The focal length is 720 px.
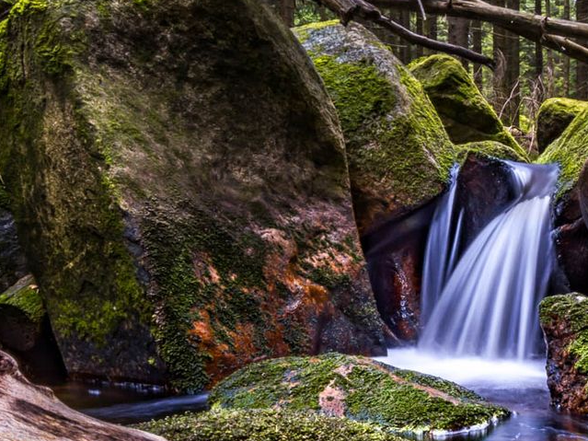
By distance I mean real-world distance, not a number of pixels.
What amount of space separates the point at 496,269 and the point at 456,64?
5.33m

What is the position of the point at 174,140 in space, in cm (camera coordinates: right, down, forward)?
(-83, -59, 589)

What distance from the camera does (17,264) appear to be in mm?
6972

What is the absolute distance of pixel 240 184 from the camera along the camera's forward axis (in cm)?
607

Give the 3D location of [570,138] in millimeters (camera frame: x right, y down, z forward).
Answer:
(3752, -1121, 9173)

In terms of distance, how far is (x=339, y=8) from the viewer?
4.91 meters

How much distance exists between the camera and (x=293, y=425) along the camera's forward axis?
2894mm

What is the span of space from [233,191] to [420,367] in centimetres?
224

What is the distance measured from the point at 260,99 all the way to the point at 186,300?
184 centimetres

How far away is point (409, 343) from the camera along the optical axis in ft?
23.4

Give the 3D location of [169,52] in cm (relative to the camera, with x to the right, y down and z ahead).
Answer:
(-87, -128, 604)

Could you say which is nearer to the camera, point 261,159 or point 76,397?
point 76,397

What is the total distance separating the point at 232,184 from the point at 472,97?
20.8 feet

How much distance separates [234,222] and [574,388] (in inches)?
114

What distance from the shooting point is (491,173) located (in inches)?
312

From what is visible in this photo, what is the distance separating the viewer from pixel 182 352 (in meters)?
5.39

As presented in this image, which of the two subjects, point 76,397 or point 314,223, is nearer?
point 76,397

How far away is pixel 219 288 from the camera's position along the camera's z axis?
5.62 m

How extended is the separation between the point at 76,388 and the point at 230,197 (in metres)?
1.77

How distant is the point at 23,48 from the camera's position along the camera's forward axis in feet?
19.9
